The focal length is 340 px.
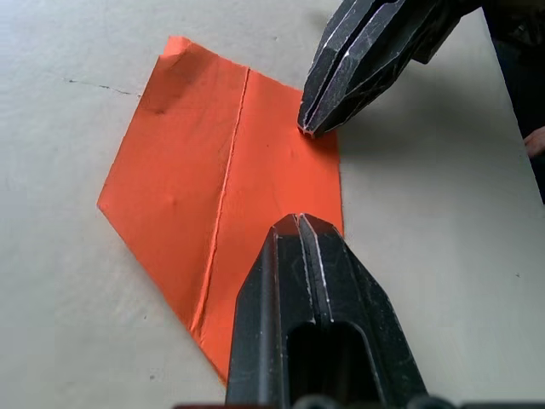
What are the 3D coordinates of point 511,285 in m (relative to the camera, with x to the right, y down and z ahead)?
(0.088, 0.030, 0.122)

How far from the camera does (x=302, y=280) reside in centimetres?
6.4

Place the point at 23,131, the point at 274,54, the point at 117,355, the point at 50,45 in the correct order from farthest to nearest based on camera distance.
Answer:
1. the point at 274,54
2. the point at 50,45
3. the point at 23,131
4. the point at 117,355

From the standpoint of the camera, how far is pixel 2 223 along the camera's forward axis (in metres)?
0.087

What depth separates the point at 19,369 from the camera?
0.074m

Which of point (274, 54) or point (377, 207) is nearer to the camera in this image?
point (377, 207)

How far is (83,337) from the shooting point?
8.1cm

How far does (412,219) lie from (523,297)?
0.048 metres

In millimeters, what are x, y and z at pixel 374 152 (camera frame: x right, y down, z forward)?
(42, -21, 139)

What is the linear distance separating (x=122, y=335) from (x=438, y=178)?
0.129 metres

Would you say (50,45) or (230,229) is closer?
(230,229)

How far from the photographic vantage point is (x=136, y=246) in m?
0.089

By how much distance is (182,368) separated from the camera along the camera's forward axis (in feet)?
0.268

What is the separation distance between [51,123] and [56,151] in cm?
1.2

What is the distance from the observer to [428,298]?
11.1cm

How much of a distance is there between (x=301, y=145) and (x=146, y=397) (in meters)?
0.092

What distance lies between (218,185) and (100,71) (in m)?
0.065

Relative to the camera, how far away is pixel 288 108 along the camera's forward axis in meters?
0.133

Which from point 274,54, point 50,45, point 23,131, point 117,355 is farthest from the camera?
point 274,54

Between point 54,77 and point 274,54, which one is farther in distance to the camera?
point 274,54

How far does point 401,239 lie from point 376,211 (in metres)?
0.013

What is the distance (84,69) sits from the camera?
12.0 centimetres

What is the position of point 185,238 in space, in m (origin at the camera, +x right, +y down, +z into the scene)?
(-0.024, 0.009, 0.093)
